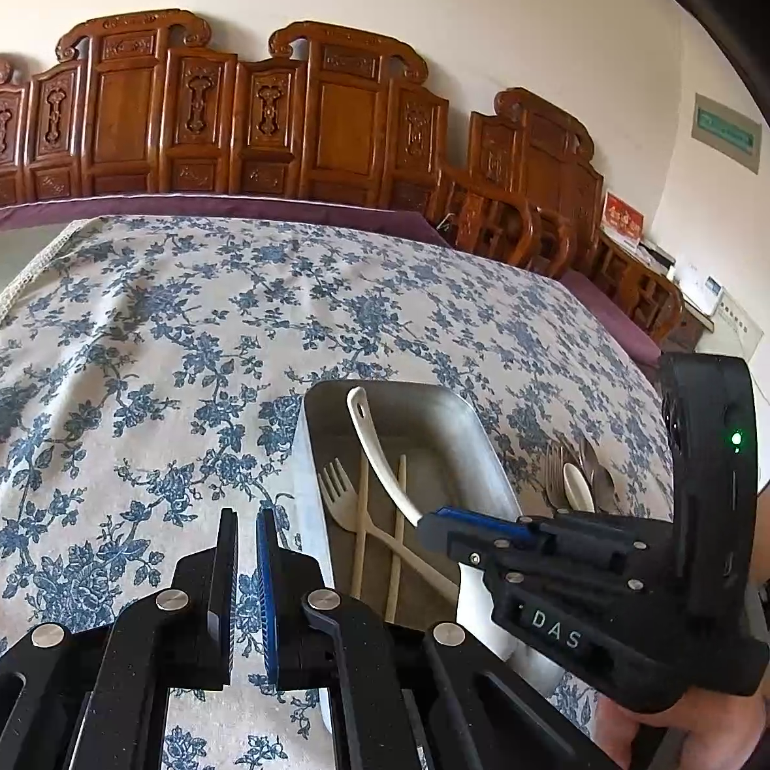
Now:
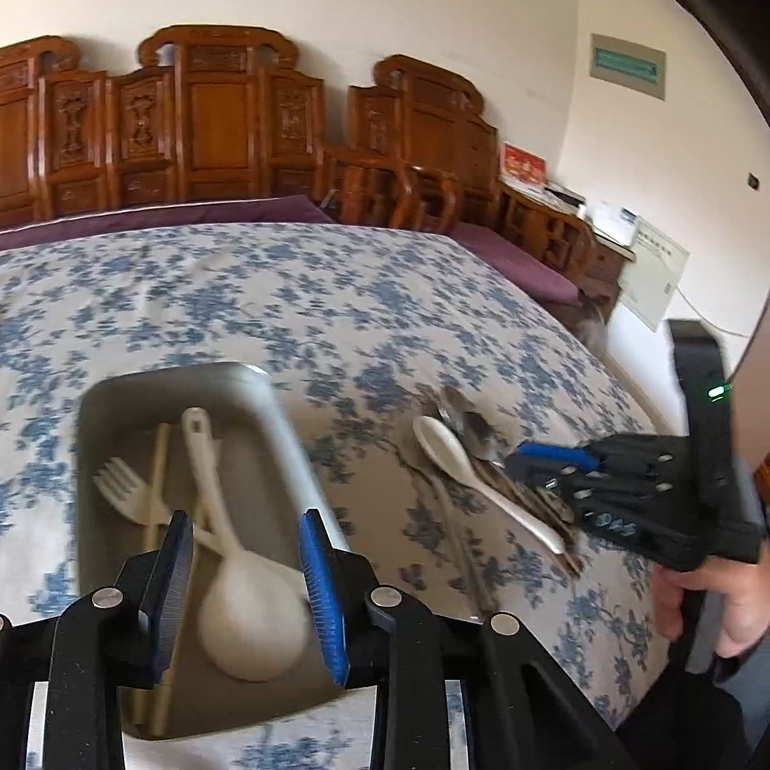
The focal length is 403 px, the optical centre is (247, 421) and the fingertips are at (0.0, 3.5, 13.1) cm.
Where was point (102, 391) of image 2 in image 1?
[320, 390]
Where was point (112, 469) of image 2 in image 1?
[332, 471]
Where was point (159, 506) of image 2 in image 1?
[366, 515]
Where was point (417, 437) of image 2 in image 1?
[564, 481]
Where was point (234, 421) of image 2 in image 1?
[420, 440]
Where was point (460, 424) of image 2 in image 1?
[591, 475]
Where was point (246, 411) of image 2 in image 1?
[436, 433]
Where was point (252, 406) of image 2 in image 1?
[445, 431]
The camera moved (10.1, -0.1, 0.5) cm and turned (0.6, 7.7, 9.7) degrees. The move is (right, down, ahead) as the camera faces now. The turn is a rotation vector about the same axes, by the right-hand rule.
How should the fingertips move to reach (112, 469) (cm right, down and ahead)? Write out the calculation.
Match in image 1: (332, 471)
Lens distortion: small
With the camera's turn undone = (332, 471) rotated by (-0.6, -7.7, -9.7) degrees = (284, 464)
Parallax in x = 284 - 112 = 172 px
Pixels from centre = 284 - 247 = 37 px
Depth = (focal length × move right - pixels from centre × move ahead) / parallax = (403 × 10.1 - 37 × 0.5) / 172 = (4070.3 - 18.5) / 172 = 4051.8 / 172 = 23.6 cm
Right of the camera ≈ -8.2 cm
Down from the camera ≈ 2.9 cm
From the fingertips = (right, down, depth) - fingertips = (-8.2, 2.9, 23.6) - (0.0, 3.5, 13.1) = (-8.2, -0.6, 10.5) cm
Between the fingers? no
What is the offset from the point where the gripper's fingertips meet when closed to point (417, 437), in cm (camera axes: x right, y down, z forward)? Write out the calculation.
Match in image 1: (564, 481)
Lens distortion: too large to triangulate
Depth ≈ 28.5 cm
Right of the camera ≈ 12.9 cm
Down from the camera ≈ 1.2 cm
From the fingertips = (right, down, depth) - fingertips = (12.9, 1.2, 28.5) - (0.0, 3.5, 13.1) = (12.9, -2.3, 15.4) cm
Between the fingers? no
